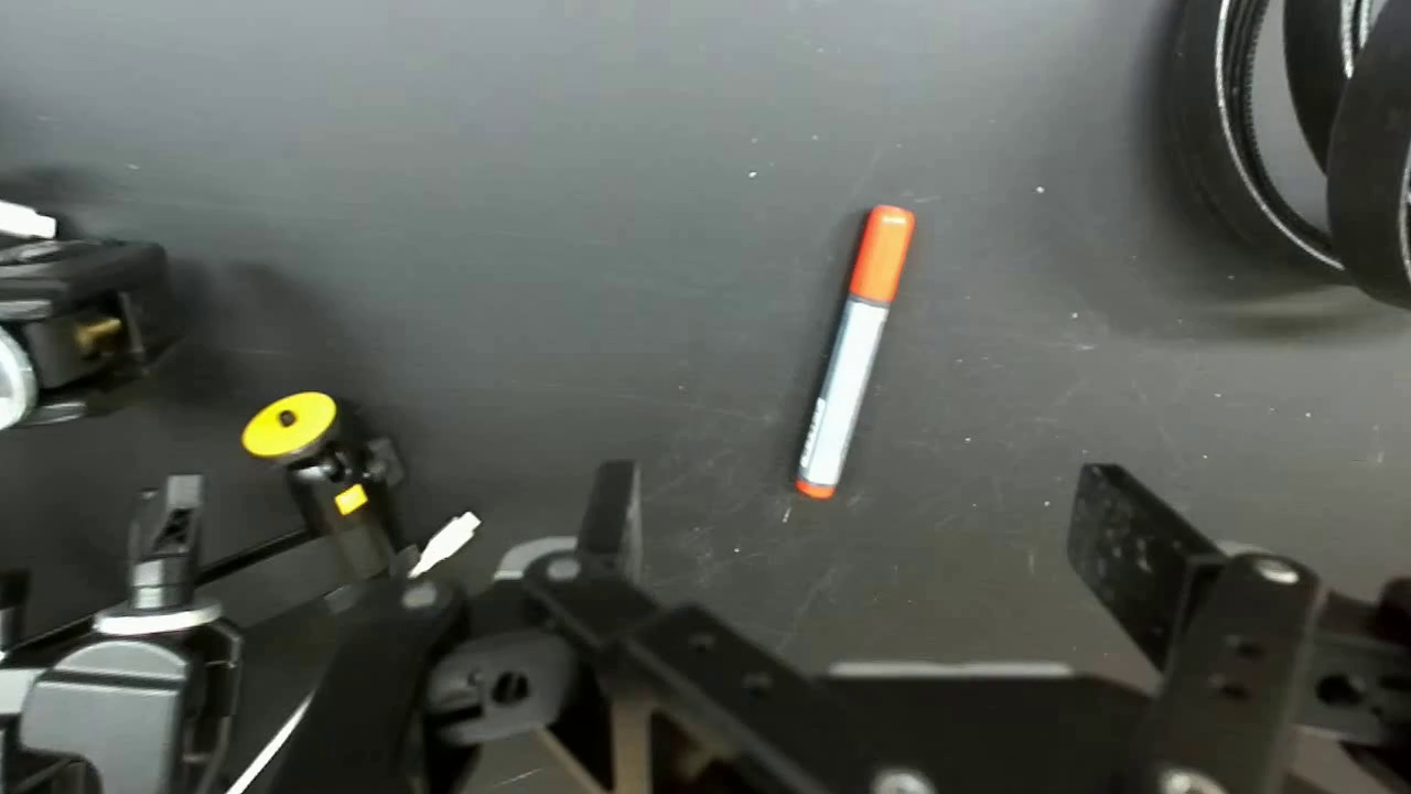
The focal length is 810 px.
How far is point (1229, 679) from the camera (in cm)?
8.6
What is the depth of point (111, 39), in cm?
29.5
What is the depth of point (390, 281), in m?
0.334
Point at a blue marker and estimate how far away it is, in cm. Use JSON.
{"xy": [852, 360], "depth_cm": 34.4}
